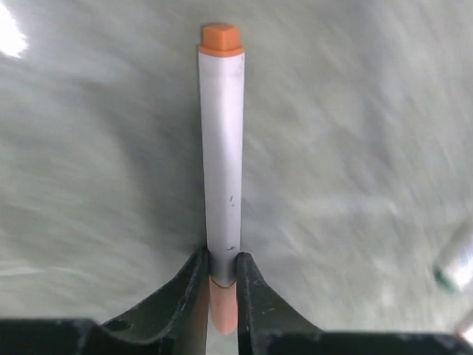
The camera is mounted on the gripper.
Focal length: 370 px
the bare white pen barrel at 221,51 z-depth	0.10 meters
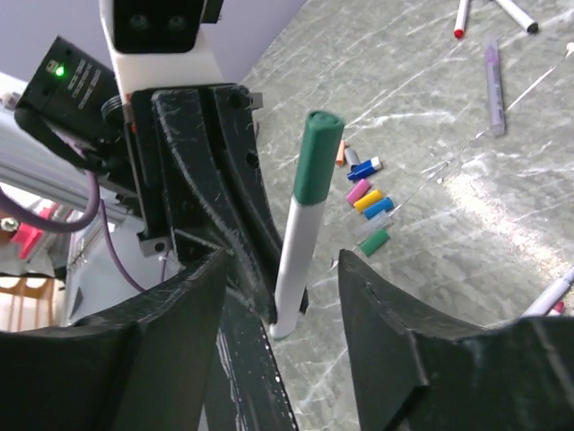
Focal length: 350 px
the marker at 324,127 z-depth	0.10 meters
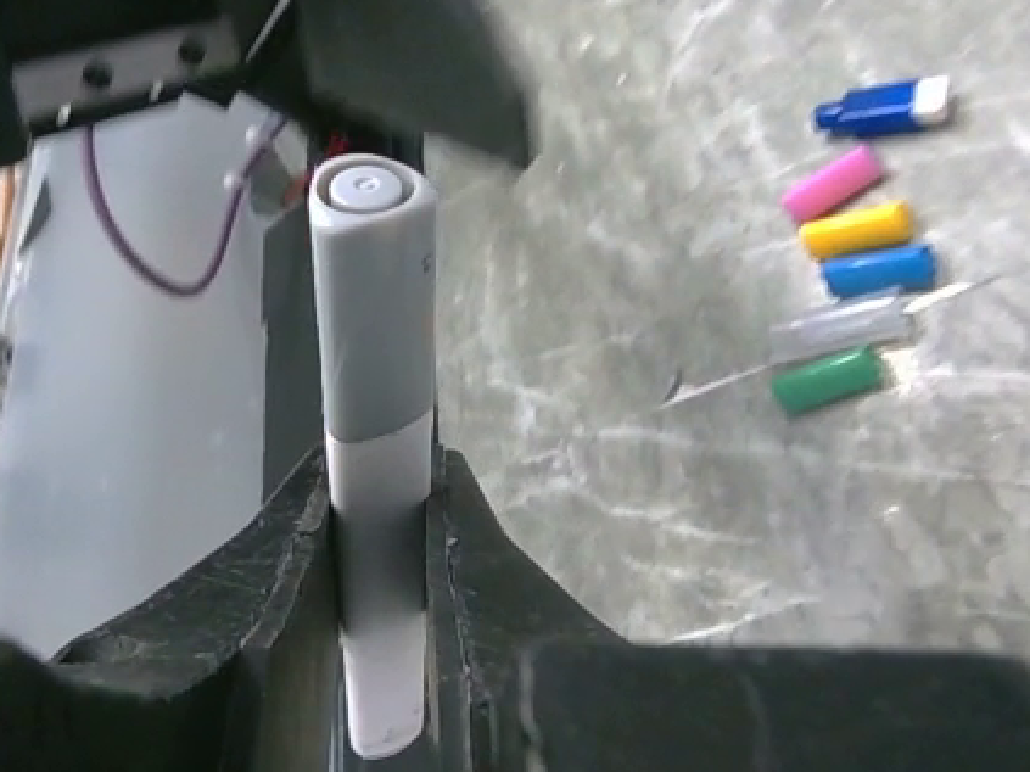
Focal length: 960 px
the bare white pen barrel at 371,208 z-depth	0.09 meters
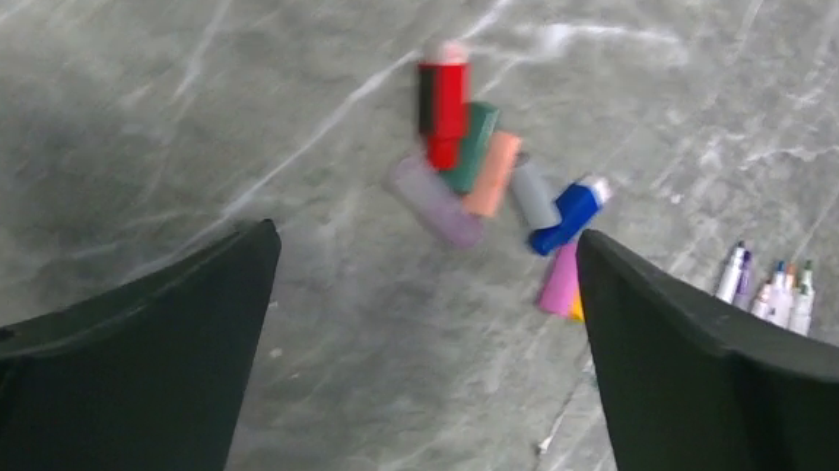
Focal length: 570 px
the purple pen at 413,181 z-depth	0.19 meters
